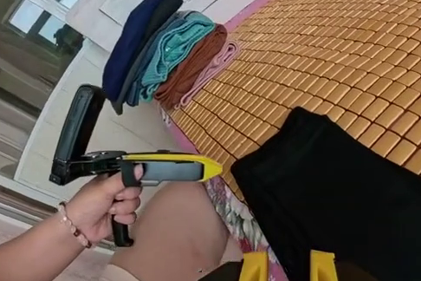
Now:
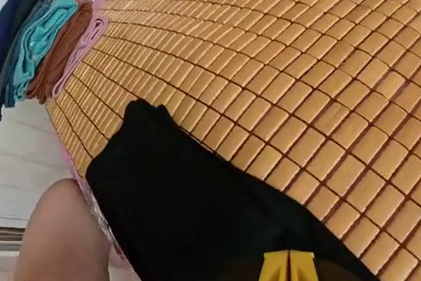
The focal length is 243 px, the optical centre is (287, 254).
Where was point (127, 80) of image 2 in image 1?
[275, 94]
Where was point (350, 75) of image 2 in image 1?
out of view
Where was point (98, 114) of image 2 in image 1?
[240, 120]
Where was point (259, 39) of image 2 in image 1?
[410, 73]
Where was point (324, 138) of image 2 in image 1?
out of view
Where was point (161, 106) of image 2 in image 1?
[324, 115]
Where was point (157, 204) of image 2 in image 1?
[318, 199]
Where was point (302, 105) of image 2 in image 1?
out of view
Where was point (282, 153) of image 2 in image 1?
out of view
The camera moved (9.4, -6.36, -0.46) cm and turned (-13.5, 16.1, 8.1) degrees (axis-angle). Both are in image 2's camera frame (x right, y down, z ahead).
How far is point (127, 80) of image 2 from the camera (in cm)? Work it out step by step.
Match in image 1: (275, 94)
Lens distortion: too large to triangulate
Depth by eye: about 27.1 cm
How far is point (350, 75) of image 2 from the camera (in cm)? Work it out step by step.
Match in image 1: out of view, so can't triangulate
Depth by eye: about 20.3 cm
